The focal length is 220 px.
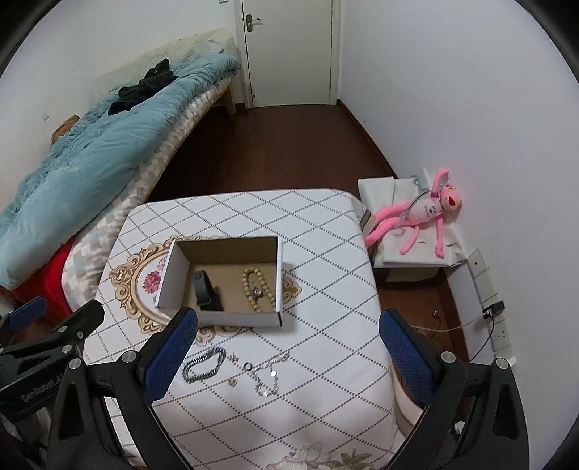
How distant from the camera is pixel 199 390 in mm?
263

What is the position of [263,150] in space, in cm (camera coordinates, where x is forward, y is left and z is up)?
(142.3, 16.6, 65.1)

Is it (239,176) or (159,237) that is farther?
(239,176)

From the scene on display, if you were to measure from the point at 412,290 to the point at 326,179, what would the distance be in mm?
763

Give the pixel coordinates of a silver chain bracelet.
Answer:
(203, 363)

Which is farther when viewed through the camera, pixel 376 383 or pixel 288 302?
pixel 288 302

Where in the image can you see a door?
[290, 51]

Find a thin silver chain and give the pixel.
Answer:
(268,376)

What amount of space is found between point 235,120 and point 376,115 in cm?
125.9

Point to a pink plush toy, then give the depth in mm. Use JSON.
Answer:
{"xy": [416, 217], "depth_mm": 723}

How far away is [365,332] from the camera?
0.31m

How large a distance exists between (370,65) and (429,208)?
1.15m

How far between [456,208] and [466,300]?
0.34 m

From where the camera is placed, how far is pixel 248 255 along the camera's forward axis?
37.3cm

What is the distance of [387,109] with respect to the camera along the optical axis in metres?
1.03

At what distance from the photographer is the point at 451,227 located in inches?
25.97

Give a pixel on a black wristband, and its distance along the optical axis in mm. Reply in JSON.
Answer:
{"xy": [203, 289], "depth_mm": 307}

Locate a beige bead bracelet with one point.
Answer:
[255,289]

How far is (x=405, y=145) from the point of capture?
94.1 cm

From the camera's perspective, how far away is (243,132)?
5.304ft

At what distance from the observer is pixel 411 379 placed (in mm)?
68

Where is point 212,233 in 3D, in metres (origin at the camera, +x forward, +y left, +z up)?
(0.436, 0.153, 0.025)
